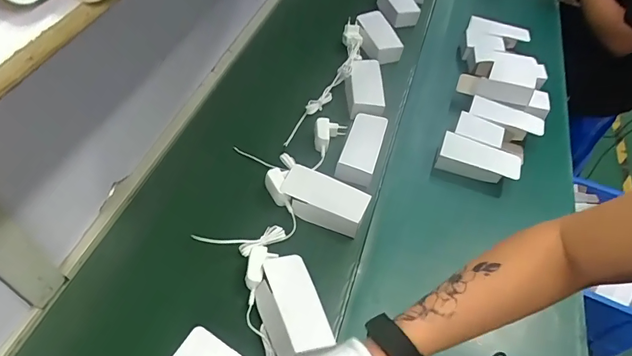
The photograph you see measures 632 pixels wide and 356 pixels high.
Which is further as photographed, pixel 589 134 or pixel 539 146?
pixel 589 134

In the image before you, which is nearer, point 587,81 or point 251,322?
point 251,322

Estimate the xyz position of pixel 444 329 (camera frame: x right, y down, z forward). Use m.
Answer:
(0.108, 0.127, 0.352)

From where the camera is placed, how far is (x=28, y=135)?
612 millimetres

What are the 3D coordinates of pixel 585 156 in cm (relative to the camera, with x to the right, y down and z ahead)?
(93.3, -7.5, 144.8)

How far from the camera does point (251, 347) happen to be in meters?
0.566

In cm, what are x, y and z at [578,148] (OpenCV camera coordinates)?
(90.3, -10.2, 144.2)

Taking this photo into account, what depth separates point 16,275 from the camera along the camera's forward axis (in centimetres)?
53.2

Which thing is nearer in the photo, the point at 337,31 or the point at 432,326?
the point at 432,326

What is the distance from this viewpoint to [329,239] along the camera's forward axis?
0.698 metres

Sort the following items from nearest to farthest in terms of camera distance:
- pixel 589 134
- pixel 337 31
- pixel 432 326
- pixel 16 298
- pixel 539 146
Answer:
pixel 432 326
pixel 16 298
pixel 539 146
pixel 337 31
pixel 589 134

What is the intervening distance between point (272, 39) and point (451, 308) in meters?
0.929

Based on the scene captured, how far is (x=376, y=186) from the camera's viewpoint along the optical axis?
2.458 feet

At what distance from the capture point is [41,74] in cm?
60.8

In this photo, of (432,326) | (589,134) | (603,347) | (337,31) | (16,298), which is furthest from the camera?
(589,134)

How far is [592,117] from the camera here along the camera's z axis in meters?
1.326

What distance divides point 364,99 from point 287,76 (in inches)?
9.07

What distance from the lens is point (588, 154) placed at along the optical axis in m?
1.443

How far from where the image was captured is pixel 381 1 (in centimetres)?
116.9

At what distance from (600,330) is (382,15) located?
104.7cm

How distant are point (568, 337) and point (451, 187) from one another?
295 mm

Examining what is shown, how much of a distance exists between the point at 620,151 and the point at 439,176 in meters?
1.447

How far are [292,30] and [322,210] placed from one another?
24.33 inches
